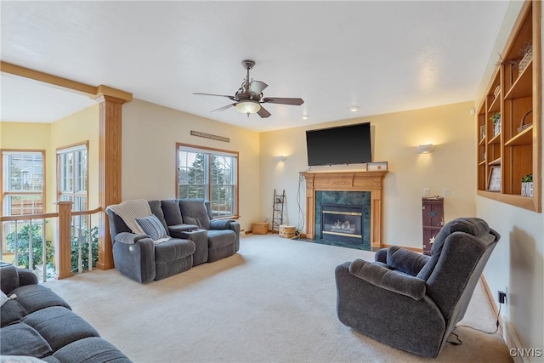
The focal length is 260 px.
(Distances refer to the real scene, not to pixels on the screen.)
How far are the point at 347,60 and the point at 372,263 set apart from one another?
215cm

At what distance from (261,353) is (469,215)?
414 cm

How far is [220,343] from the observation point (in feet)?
6.82

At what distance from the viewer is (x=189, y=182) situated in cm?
531

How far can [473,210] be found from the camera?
431cm

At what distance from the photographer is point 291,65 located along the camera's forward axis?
3.04m

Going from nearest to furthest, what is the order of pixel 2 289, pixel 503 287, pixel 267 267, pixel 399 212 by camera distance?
pixel 2 289 → pixel 503 287 → pixel 267 267 → pixel 399 212

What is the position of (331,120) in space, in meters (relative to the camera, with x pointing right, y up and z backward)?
(1.27, 1.30, -5.62)

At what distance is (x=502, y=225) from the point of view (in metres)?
2.45

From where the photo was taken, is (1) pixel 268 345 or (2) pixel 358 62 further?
(2) pixel 358 62

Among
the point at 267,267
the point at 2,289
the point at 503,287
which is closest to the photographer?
the point at 2,289

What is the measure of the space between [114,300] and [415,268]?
9.97 ft

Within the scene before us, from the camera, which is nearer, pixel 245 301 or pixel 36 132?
pixel 245 301

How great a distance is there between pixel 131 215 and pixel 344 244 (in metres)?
3.95

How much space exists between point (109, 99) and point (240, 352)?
3761 mm

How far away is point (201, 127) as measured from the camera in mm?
5414

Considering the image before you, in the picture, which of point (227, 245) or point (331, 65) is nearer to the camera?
point (331, 65)

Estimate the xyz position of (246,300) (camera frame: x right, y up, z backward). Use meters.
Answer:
(-0.27, -1.28, -2.84)

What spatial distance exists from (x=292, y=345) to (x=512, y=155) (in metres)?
2.48

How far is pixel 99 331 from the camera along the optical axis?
2223 millimetres

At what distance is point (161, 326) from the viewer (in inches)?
91.6

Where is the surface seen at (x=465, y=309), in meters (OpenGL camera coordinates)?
(1.60, -1.05, -2.18)

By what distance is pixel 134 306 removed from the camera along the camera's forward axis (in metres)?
2.69
